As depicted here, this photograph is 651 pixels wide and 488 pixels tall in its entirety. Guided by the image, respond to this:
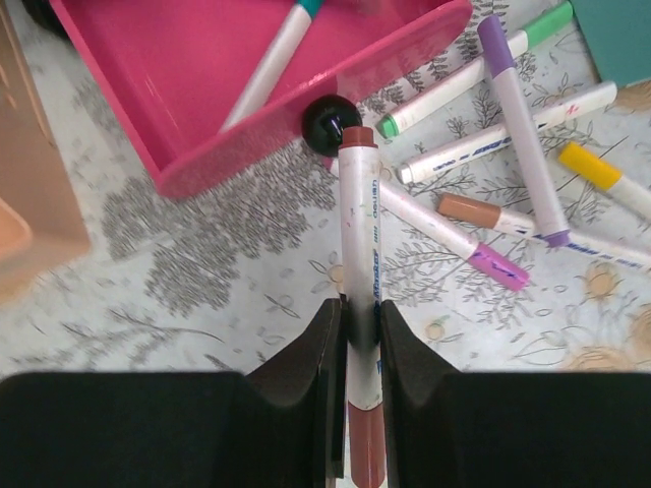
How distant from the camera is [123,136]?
0.852 ft

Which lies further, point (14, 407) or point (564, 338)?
point (564, 338)

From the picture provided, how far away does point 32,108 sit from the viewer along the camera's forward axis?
25.8 cm

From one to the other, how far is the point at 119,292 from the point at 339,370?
18.4 centimetres

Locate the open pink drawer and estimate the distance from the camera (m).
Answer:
(229, 99), 0.244 m

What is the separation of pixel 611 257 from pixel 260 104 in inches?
7.78

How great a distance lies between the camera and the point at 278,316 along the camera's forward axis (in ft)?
0.768

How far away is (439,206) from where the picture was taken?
0.223 m

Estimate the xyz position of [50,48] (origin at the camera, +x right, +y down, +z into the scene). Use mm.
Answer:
(-161, -115, 273)

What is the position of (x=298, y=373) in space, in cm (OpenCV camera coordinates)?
(-0.5, 2.4, 8.2)

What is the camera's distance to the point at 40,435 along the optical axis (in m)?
0.033

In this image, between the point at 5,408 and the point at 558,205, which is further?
the point at 558,205

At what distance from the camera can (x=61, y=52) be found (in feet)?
0.892

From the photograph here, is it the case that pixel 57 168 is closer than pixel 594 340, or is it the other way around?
pixel 594 340

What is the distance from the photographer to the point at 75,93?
0.267m

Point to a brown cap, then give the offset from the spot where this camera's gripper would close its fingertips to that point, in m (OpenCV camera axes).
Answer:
(366, 445), offset (0.001, 0.046, -0.006)

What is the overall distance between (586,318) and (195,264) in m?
0.208

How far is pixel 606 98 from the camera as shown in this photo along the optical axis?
0.708 feet

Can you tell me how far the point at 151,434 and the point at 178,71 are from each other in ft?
0.825
